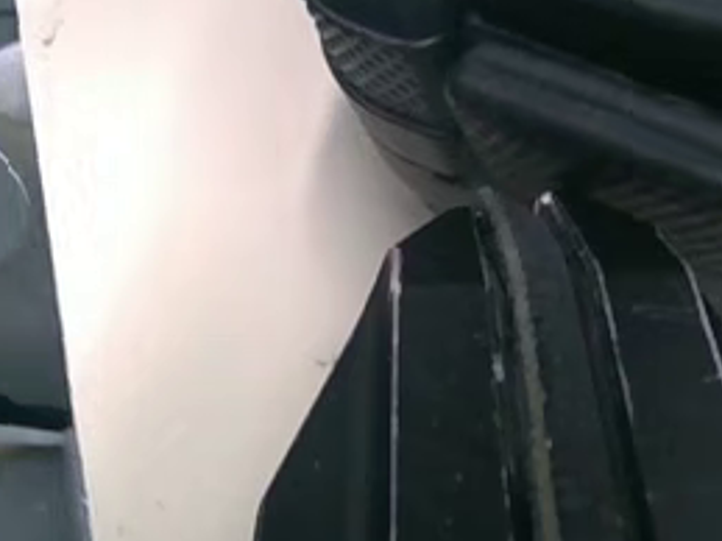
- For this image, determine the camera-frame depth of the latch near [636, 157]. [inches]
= 3.1
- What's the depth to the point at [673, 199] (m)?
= 0.080
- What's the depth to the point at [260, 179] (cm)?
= 13.5
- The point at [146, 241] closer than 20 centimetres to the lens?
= yes
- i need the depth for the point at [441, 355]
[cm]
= 6.9
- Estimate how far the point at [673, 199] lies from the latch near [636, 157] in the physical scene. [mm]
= 4
